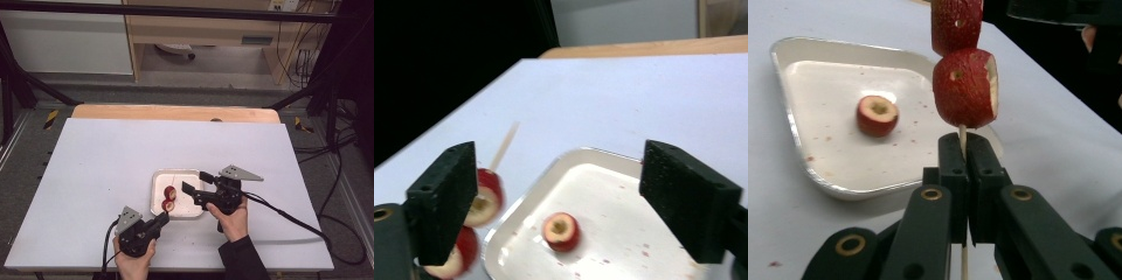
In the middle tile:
<question>Between the skewer near (503, 147) and the spot at (540, 77), which is further from where the shot was taken?</question>
<answer>The spot at (540, 77).</answer>
<question>From where the camera stands, is the spot at (701, 228) or the white tray near (618, 209) closer?</question>
<answer>The spot at (701, 228).</answer>
<question>Is the separation between the spot at (681, 20) and the camera under 3 meters?</question>
<answer>Yep.</answer>
<question>The spot at (655, 82) — depth? Round it.</question>
<answer>0.35 meters.</answer>
<question>Is the spot at (670, 181) nearer to the camera than the spot at (491, 186), or the other way round?</question>
<answer>The spot at (670, 181).</answer>
<question>How far is the spot at (636, 51) from where the picture was taken? Round it.</question>
<answer>0.48 meters.</answer>
